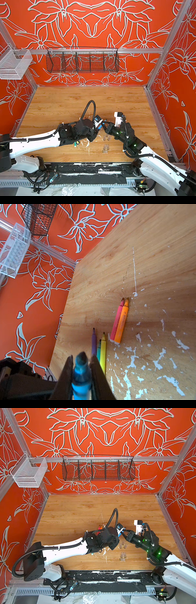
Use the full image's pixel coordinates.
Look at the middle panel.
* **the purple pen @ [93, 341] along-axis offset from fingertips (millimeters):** 211
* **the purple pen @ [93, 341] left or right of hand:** right
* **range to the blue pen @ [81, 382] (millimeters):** 65
